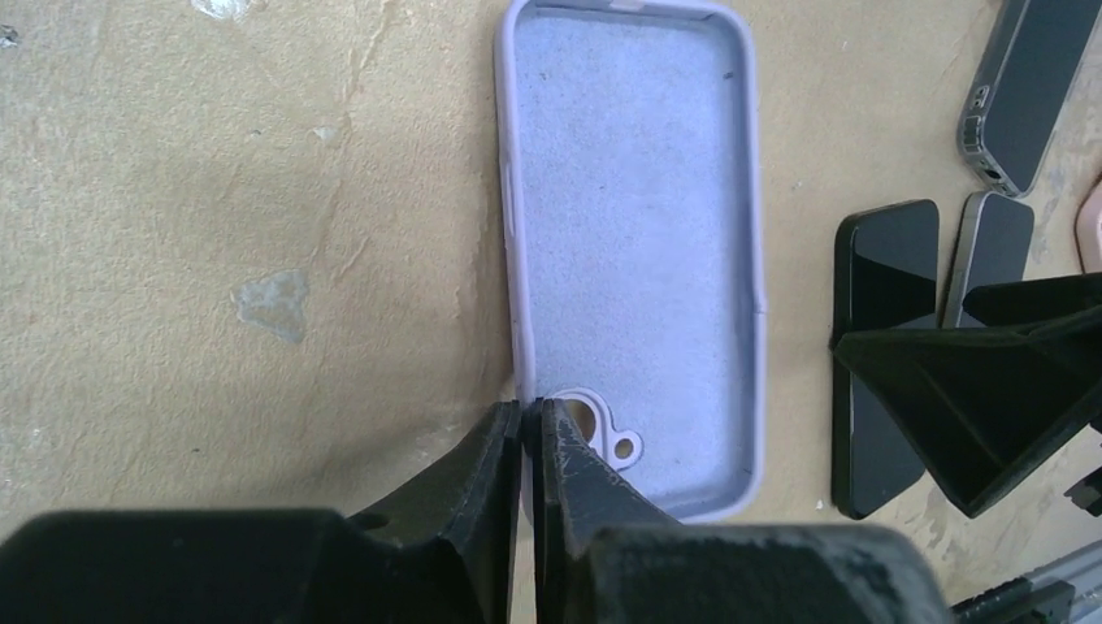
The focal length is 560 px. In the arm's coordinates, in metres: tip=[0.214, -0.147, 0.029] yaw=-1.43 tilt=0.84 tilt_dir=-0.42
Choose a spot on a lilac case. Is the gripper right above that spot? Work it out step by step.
Lilac case: at (625, 72)
Spot straight below the gripper: (530, 411)
Gap right in the picture ≈ 0.038 m
Gap up in the picture ≈ 0.094 m
Picture right, in the arm's axes = (cos(yaw), sin(yaw)) = (cos(-1.43), sin(-1.43)) = (0.140, -0.990)
Picture up, in the arm's axes = (-sin(yaw), cos(yaw)) = (0.990, 0.140)
Move = gap right × picture right + gap up × picture up = 0.038 × (0.140, -0.990) + 0.094 × (0.990, 0.140) = (0.098, -0.024) m
Target = tip + move = (0.214, -0.147) + (0.098, -0.024) = (0.312, -0.171) m
Length of the move = √(0.098² + (-0.024)²) = 0.101 m
Lined up (within 0.02 m)? 0.101 ≥ 0.02, so no
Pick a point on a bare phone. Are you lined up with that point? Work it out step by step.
Bare phone: at (1023, 81)
Spot straight below the gripper: (530, 411)
Gap right in the picture ≈ 0.276 m
Gap up in the picture ≈ 0.122 m
Picture right, in the arm's axes = (cos(yaw), sin(yaw)) = (cos(-1.43), sin(-1.43)) = (0.140, -0.990)
Picture up, in the arm's axes = (-sin(yaw), cos(yaw)) = (0.990, 0.140)
Move = gap right × picture right + gap up × picture up = 0.276 × (0.140, -0.990) + 0.122 × (0.990, 0.140) = (0.159, -0.256) m
Target = tip + move = (0.214, -0.147) + (0.159, -0.256) = (0.373, -0.403) m
Length of the move = √(0.159² + (-0.256)²) = 0.301 m
Lined up (within 0.02 m)? 0.301 ≥ 0.02, so no
